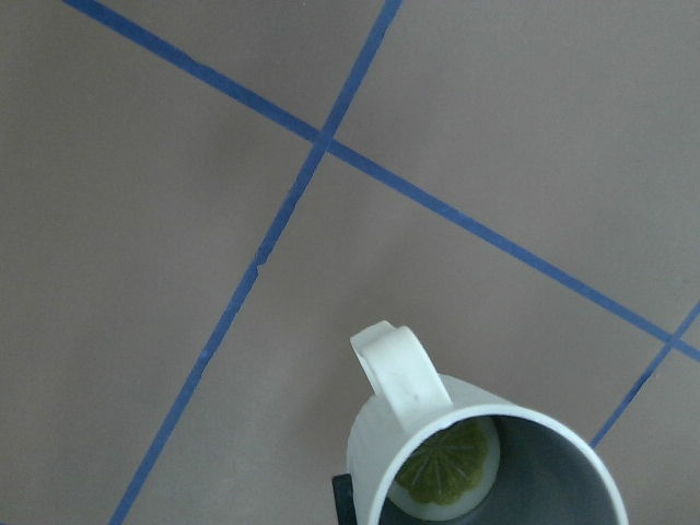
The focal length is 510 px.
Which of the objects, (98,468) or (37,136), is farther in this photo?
(98,468)

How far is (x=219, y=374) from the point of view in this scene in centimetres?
40.5

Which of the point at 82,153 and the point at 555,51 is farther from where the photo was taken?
the point at 555,51

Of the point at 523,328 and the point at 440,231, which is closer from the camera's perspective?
the point at 440,231

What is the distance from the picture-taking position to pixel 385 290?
0.408 metres

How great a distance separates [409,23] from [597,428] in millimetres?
427

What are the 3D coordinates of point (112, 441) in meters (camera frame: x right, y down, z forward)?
(-0.191, 0.141, 0.407)

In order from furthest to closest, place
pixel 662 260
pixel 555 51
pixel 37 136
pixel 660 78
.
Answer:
1. pixel 662 260
2. pixel 660 78
3. pixel 555 51
4. pixel 37 136

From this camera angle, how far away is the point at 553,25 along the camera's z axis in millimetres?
359

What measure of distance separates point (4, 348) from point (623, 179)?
492mm

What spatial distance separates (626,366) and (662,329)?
0.159ft

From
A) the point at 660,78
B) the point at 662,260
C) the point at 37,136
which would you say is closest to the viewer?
the point at 37,136

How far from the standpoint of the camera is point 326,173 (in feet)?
1.195

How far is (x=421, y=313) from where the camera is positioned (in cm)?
42.3

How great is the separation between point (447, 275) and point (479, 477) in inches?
8.73

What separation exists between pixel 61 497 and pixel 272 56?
15.14 inches

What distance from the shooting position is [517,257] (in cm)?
42.3

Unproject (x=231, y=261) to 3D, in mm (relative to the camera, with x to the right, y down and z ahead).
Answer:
(-87, -3, 373)

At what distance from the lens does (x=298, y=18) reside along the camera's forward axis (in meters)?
0.324

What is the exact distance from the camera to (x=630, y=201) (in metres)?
0.426

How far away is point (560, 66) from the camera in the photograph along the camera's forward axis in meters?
0.371

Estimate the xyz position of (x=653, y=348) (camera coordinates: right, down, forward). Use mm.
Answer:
(293, 80, 492)

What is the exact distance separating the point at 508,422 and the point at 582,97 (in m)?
0.282
